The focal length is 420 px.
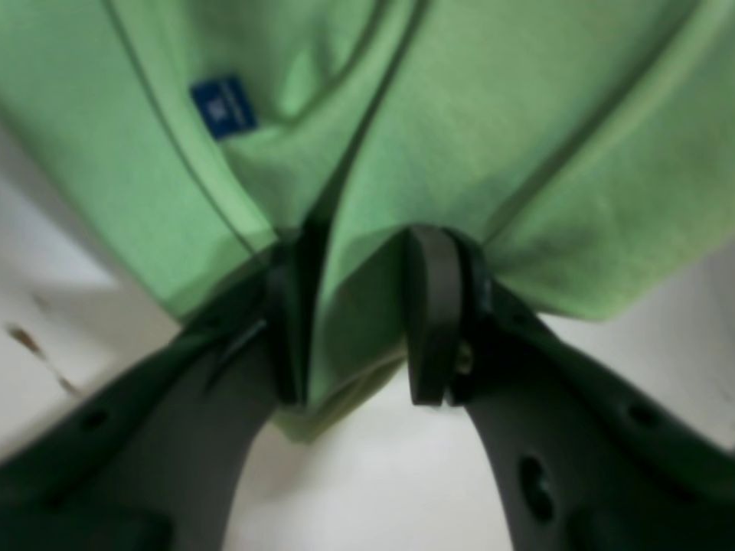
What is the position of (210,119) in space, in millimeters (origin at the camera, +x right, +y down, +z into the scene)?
(-40, -39, 106)

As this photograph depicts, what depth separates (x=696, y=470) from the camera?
1.91 inches

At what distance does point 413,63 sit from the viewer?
116mm

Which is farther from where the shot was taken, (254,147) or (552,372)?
(254,147)

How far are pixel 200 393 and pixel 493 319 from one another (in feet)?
0.180

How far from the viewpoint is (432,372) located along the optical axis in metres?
0.086

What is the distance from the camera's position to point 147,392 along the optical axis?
0.062 metres

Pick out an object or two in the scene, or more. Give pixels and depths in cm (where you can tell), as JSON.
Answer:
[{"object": "small dark blue tag", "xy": [224, 105], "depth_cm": 10.8}, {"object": "T-shirt", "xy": [455, 114]}]

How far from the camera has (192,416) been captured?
0.068 metres

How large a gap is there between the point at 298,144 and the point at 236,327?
0.181 ft

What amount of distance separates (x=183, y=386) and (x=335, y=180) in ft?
0.219

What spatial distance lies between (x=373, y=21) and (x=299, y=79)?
1.01 inches

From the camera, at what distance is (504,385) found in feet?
0.260

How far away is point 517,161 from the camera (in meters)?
0.126

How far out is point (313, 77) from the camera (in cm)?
11.4

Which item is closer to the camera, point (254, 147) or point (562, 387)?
point (562, 387)

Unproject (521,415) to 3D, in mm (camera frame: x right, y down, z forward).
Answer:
(28, 25, 75)
